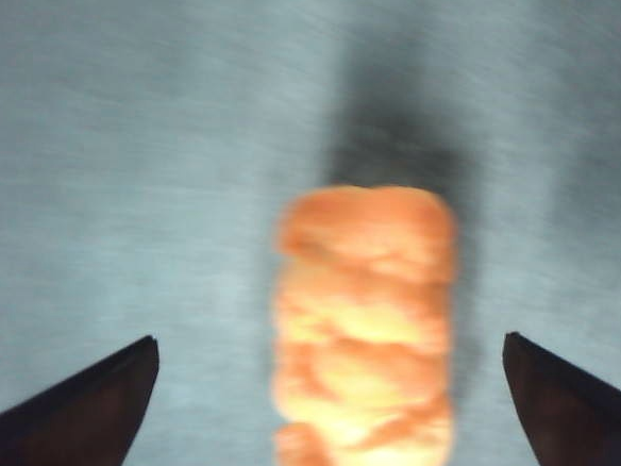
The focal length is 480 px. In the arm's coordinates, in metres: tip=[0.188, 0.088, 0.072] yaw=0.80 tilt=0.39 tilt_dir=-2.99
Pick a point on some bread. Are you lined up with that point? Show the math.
Bread: pixel (365, 344)
Spot straight below the gripper: (346, 335)
Gap right in the picture ≈ 0.006 m
Gap up in the picture ≈ -0.001 m
Picture right, in the arm's axes = (cos(yaw), sin(yaw)) = (cos(0.80), sin(0.80)) = (0.697, 0.717)
Picture up, in the arm's axes = (-sin(yaw), cos(yaw)) = (-0.717, 0.697)
Move = gap right · picture right + gap up · picture up = 0.006 · (0.697, 0.717) + (-0.001) · (-0.717, 0.697) = (0.005, 0.004) m
Goal = tip + move = (0.188, 0.088) + (0.005, 0.004) = (0.193, 0.092) m
Length of the move = √(0.005² + 0.004²) = 0.006 m
Lined up (within 0.02 m)? 0.006 < 0.02, so yes
